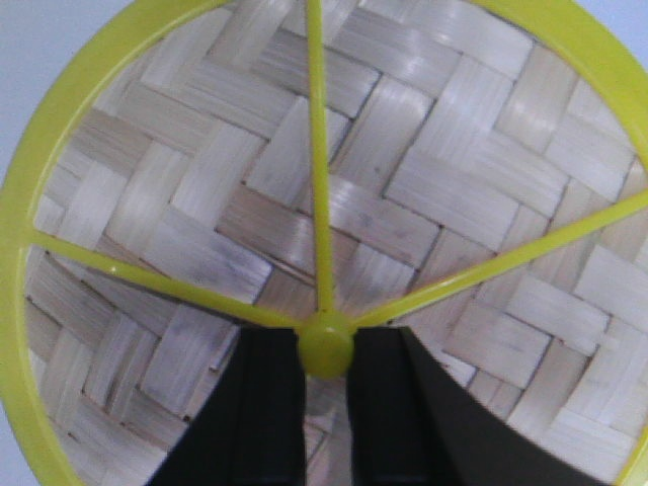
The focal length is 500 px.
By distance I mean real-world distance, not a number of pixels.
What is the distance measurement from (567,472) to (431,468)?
0.02 metres

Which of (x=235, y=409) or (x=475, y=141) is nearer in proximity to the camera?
(x=235, y=409)

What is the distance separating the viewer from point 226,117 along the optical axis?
5.44 inches

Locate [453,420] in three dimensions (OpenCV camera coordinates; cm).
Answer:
(2.1, 3.0, 8.0)

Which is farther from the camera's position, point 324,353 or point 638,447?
point 638,447

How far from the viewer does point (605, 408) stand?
13.1cm

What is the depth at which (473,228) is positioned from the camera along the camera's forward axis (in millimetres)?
134

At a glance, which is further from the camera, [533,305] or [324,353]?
[533,305]

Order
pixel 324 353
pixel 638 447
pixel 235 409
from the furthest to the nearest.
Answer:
pixel 638 447 → pixel 324 353 → pixel 235 409

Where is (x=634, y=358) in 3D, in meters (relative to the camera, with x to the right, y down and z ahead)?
(0.083, 0.034, 0.133)

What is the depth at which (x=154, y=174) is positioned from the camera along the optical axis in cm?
13.9

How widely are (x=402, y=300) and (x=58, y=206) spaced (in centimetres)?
9.9

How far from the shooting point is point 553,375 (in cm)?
13.1

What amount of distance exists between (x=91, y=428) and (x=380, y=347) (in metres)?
0.08

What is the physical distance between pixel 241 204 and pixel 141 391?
55 millimetres

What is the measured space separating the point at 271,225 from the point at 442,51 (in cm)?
6.8

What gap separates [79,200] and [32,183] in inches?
0.54

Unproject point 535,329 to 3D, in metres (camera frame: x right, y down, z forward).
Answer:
(0.057, 0.026, 0.132)

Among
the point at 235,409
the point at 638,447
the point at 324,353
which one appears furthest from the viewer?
the point at 638,447

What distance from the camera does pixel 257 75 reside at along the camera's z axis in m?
0.14

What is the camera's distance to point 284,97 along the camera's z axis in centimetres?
13.7

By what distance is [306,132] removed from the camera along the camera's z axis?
135 mm

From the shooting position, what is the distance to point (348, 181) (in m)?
0.13
